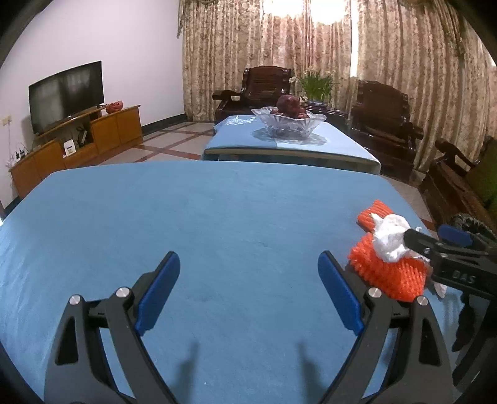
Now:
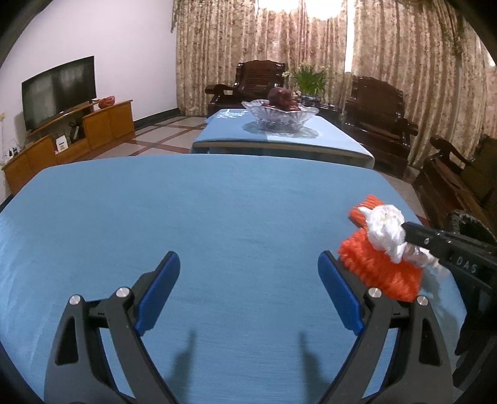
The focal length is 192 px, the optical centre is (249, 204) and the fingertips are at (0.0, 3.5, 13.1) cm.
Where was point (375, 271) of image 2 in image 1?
[382, 274]
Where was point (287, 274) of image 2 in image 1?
[288, 275]
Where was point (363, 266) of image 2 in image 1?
[371, 271]
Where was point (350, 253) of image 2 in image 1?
[360, 258]
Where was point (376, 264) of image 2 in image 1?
[383, 268]
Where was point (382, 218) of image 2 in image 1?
[387, 225]
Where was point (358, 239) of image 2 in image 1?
[366, 244]
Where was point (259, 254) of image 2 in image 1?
[261, 255]
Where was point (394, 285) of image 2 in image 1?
[400, 287]
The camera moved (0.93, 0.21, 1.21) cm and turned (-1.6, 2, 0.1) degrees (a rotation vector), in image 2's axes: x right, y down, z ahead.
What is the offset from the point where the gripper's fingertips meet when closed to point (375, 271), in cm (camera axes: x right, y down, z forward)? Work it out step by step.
Match in image 1: (382, 274)
Lens distortion: too large to triangulate
Depth by eye: about 15.7 cm
Right of the camera: about 13.0 cm
Down from the camera: about 7.0 cm
From the fingertips = (right, down, depth) - fingertips = (13.0, 7.0, 15.7) - (0.0, 3.5, 13.1) = (13.0, 3.5, 2.6) cm
If I closed now, would that point be between the fingertips? no
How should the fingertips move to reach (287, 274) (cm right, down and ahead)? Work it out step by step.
Match in image 1: (288, 275)
Lens distortion: small
With the camera's turn undone = (288, 275) rotated by (1.6, -2, -0.1) degrees = (281, 268)
Disparity in x = 281 - 287 = -6 px, too small to triangulate
Depth by eye: about 19.1 cm
Right of the camera: about 4.0 cm
Down from the camera: about 7.5 cm
From the fingertips = (right, down, depth) - fingertips = (4.0, 7.5, 19.1) - (0.0, 3.5, 13.1) = (4.0, 4.0, 6.0) cm
If I closed now, would that point be between the fingertips? no
